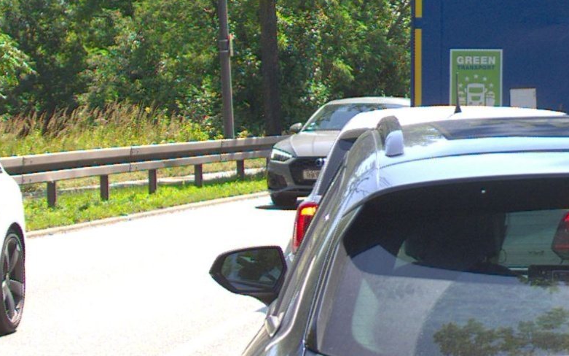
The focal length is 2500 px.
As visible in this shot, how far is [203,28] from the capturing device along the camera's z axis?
5462 cm

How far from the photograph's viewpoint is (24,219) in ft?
50.3

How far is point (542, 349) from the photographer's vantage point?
4.12 metres

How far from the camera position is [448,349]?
13.3 ft

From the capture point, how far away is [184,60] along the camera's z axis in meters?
56.0

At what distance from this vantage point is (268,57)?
50164mm

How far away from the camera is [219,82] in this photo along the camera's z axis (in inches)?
2075

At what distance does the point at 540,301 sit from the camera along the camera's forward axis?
4.16 meters
